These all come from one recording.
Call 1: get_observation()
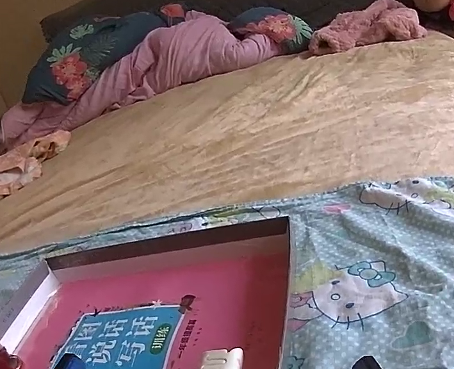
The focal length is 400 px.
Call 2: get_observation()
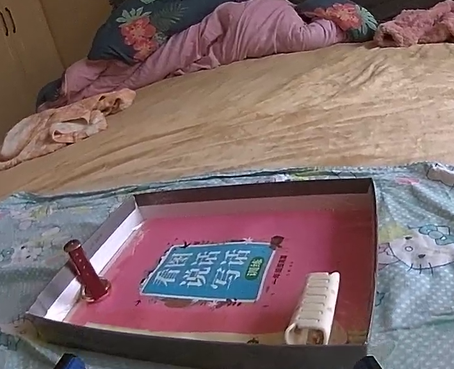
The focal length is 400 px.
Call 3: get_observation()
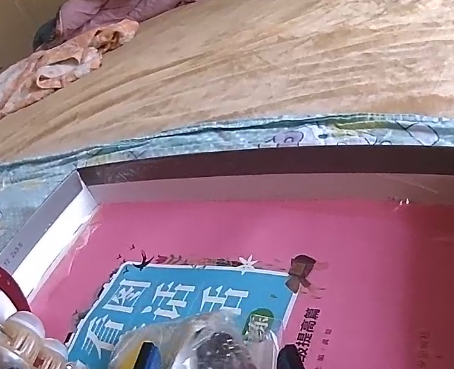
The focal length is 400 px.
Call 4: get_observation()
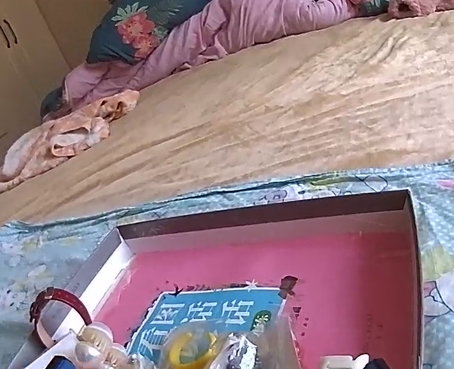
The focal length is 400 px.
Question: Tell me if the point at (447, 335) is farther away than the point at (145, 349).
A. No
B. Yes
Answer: A

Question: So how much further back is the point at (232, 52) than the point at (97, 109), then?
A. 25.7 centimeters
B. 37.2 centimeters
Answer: A

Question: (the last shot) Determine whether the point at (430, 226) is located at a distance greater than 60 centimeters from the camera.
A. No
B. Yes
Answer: A

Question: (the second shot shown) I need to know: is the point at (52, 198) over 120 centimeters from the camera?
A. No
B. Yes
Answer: A

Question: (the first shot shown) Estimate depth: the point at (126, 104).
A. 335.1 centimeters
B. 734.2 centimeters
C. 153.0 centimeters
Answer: C

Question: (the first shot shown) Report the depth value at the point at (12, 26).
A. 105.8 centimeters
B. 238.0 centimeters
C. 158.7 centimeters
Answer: B

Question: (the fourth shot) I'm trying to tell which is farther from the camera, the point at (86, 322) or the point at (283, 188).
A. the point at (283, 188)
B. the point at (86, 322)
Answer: A

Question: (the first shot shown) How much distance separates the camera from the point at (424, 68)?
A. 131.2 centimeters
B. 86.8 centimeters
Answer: B

